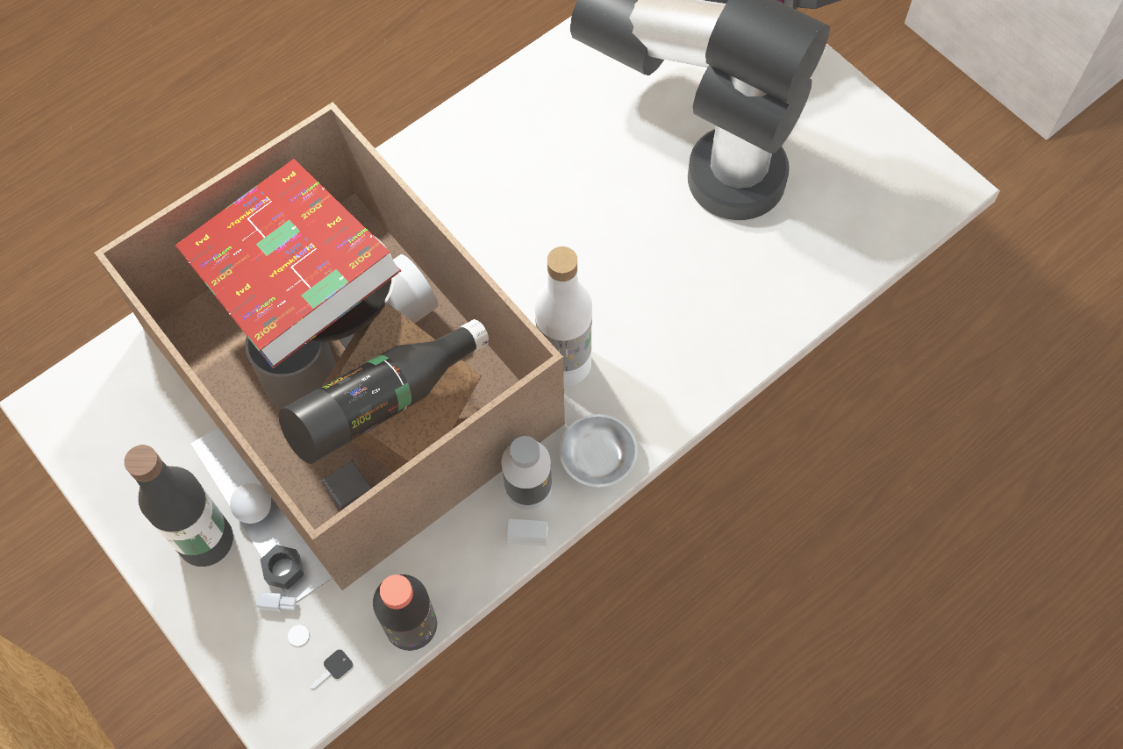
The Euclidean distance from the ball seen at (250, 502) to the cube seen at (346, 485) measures 0.1m.
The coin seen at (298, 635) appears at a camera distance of 1.4m.
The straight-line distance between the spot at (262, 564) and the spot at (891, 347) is 1.4m.
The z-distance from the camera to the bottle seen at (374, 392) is 1.3m.
